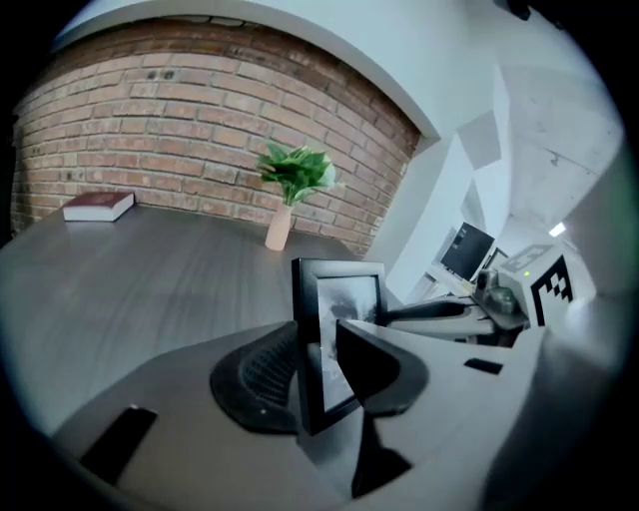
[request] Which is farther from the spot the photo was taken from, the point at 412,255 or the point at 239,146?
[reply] point at 412,255
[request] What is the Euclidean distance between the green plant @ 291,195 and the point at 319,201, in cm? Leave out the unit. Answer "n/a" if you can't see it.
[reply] 26.0
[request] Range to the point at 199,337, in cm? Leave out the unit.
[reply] 15.5
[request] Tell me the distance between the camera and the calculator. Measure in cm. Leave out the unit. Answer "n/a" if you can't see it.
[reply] n/a
